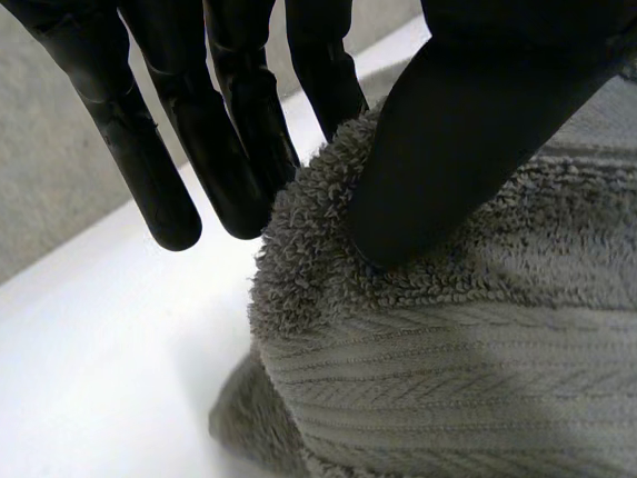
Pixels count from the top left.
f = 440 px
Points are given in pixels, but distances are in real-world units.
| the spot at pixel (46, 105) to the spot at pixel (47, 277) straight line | 230 millimetres |
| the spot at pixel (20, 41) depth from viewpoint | 529 millimetres |
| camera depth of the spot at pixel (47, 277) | 521 millimetres |
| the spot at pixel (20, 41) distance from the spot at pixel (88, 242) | 263 millimetres |
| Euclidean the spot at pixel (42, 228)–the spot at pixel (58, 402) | 377 millimetres |
